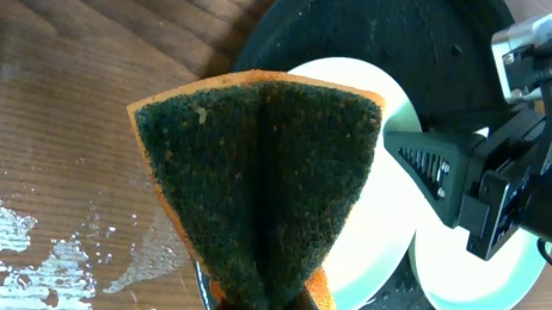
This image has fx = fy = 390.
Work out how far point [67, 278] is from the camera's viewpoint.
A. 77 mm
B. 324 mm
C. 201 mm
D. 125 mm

C

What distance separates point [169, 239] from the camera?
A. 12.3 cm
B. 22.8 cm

B

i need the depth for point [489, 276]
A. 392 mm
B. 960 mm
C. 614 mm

A

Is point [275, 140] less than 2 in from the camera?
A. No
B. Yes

A

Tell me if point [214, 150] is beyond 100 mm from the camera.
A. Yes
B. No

B

